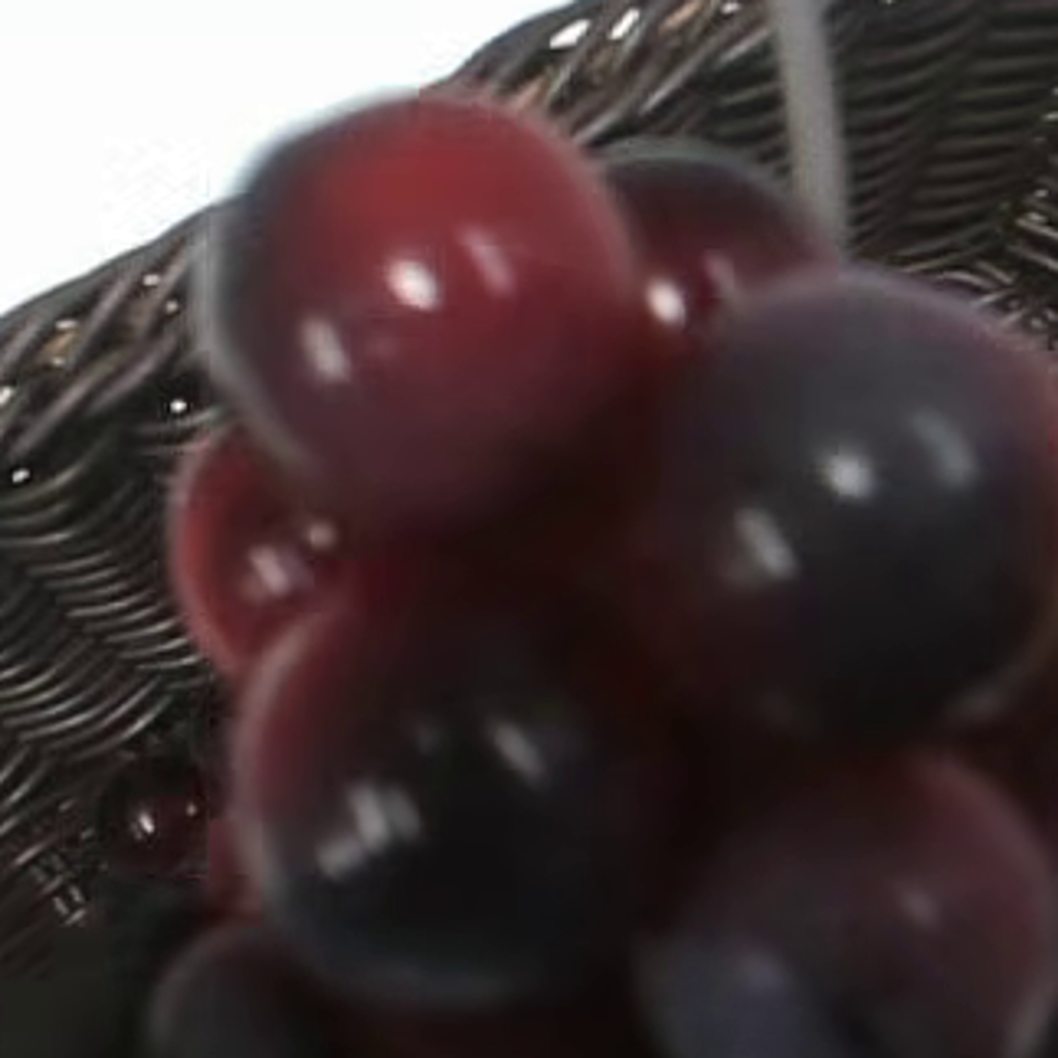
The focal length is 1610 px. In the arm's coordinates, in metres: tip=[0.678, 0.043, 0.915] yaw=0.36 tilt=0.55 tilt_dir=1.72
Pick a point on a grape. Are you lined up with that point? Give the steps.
Grape: pixel (682, 679)
Spot straight below the gripper: (449, 983)
Gap right in the picture ≈ 0.006 m
Gap up in the picture ≈ 0.019 m
Picture right, in the arm's axes = (cos(yaw), sin(yaw)) = (cos(0.36), sin(0.36)) = (0.936, 0.352)
Picture up, in the arm's axes = (-sin(yaw), cos(yaw)) = (-0.352, 0.936)
Move = gap right × picture right + gap up × picture up = 0.006 × (0.936, 0.352) + 0.019 × (-0.352, 0.936) = (-0.001, 0.020) m
Goal = tip + move = (0.678, 0.043) + (-0.001, 0.020) = (0.677, 0.063) m
Distance to move = √((-0.001)² + 0.020²) = 0.02002 m
Lined up (within 0.02 m)? 0.02002 ≥ 0.02, so no
